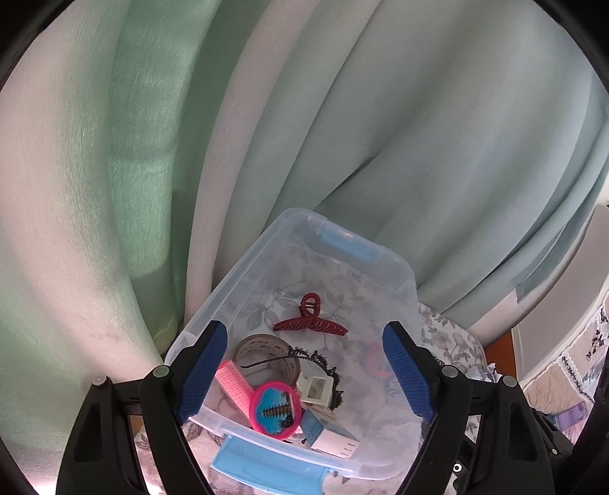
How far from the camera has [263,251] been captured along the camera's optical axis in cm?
25.9

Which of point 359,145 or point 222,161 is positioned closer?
point 222,161

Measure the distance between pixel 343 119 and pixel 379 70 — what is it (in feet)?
0.330

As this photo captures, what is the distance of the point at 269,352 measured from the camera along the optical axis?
0.891 feet

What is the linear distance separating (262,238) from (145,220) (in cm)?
15.0

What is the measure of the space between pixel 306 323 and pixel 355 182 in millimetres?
258

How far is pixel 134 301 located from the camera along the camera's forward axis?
156 mm

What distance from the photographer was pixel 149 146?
17.6 centimetres

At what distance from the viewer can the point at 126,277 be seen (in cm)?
13.6

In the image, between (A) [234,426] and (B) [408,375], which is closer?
(B) [408,375]

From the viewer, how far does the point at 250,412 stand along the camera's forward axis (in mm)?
200

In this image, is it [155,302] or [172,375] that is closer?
[172,375]

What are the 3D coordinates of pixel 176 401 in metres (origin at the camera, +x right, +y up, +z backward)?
(-0.043, -0.047, -0.060)

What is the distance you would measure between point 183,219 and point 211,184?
0.153 metres

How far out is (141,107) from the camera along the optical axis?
0.139 m

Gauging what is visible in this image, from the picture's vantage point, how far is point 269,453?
13.0cm

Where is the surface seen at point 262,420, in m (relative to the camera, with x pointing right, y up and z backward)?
(-0.042, -0.166, -0.200)

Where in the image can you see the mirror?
[276, 411]
